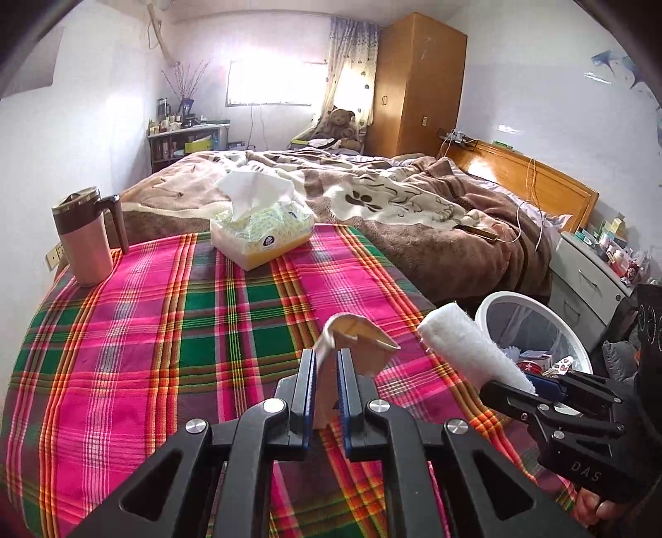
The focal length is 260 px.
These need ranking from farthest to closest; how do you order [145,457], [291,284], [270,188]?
1. [270,188]
2. [291,284]
3. [145,457]

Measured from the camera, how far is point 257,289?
297 millimetres

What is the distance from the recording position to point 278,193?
361 millimetres

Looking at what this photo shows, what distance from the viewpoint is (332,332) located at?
137 millimetres

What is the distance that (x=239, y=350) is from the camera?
22.5 centimetres

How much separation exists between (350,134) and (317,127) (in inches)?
13.31

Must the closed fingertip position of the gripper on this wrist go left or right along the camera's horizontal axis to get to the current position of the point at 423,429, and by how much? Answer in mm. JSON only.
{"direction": "right", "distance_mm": 31}

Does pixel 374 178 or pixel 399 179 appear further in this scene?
pixel 399 179

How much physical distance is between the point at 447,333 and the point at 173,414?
0.709ft

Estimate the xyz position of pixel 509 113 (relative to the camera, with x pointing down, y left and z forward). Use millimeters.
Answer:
(-1285, -1309, 1144)

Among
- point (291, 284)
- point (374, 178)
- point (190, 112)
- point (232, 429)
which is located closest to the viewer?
point (232, 429)

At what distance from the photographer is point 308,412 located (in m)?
0.078

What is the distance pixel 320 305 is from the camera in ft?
0.941

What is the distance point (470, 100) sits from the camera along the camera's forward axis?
4.766 feet

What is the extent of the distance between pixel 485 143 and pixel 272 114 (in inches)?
78.70

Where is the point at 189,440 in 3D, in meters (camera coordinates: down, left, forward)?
(0.044, 0.041, 0.057)

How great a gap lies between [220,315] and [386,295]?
199mm

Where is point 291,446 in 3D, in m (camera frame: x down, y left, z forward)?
(0.046, 0.011, 0.065)

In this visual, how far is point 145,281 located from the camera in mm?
281

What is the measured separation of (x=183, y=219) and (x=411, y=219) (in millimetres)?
646

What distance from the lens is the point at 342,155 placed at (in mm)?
1617

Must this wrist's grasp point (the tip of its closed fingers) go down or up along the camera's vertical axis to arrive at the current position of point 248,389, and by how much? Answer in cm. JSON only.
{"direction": "down", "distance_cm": 4.8}

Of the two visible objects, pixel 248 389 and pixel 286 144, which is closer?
pixel 248 389

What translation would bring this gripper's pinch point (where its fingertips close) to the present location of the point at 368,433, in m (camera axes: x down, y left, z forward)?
(0.009, -0.013, -0.062)

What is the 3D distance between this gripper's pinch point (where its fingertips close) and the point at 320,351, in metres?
0.006

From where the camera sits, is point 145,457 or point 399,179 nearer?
point 145,457

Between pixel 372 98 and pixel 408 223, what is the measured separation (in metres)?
2.185
